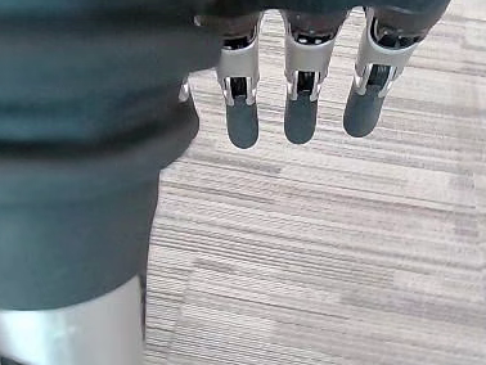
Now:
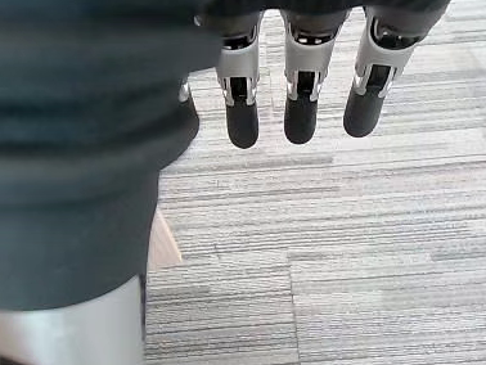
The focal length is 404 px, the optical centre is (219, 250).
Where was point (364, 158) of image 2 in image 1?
[313, 177]
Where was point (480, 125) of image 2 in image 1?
[450, 169]
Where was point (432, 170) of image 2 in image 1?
[380, 206]
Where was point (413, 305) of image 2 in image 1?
[302, 345]
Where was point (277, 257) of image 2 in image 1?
[182, 259]
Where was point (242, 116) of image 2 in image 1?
on the gripper
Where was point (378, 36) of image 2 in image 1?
on the gripper
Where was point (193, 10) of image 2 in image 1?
on the gripper
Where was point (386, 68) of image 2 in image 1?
on the gripper
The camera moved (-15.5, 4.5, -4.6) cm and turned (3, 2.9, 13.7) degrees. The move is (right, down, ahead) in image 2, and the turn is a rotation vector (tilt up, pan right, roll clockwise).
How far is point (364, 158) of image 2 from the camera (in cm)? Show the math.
Match in image 1: (313, 177)
Lens distortion: small
Without the rotation = (313, 177) rotated by (-3, -2.9, -13.7) degrees = (274, 182)
Disparity in x = 274 - 364 = -90 px
Pixels from centre = 274 - 219 = 55 px
Depth = (focal length · move right - pixels from centre · move ahead) / disparity = (404 · (-15.5) - 55 · (-4.6)) / (-90) = (-6262 - (-253)) / (-90) = -6009 / (-90) = 66.8 cm
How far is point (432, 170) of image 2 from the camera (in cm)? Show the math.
Match in image 1: (380, 206)
Lens distortion: small
Without the rotation = (380, 206) rotated by (-3, -2.9, -13.7) degrees = (344, 194)
Disparity in x = 344 - 432 = -88 px
Pixels from centre = 344 - 219 = 125 px
Depth = (focal length · move right - pixels from centre · move ahead) / disparity = (404 · (-15.5) - 125 · (-4.6)) / (-88) = (-6262 - (-575)) / (-88) = -5687 / (-88) = 64.6 cm
